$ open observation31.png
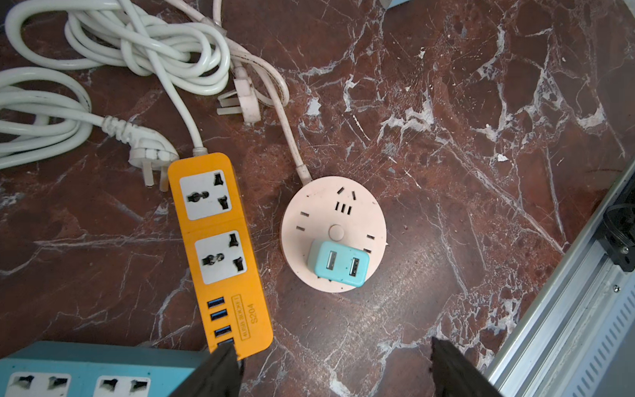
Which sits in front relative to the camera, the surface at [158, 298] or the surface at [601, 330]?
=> the surface at [158, 298]
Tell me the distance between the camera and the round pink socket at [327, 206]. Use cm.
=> ~23.8 cm
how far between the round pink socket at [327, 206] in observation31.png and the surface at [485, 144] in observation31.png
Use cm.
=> ~23.3 cm
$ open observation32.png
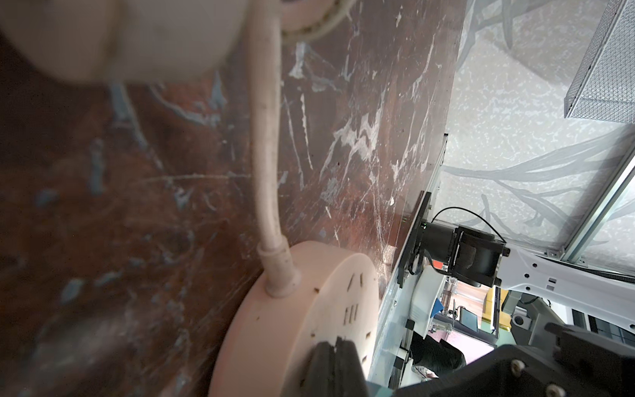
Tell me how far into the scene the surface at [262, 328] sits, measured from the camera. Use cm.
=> ~8.7 cm
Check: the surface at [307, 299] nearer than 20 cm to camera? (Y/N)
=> Y
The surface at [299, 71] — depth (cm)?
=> ~10.0 cm
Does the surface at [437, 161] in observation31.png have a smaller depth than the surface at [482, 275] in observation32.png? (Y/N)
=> Y
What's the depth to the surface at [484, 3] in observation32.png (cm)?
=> ~49.9 cm
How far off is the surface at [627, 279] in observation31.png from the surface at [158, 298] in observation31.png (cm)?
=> ~57.8 cm
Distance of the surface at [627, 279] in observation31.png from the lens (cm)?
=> ~32.5 cm
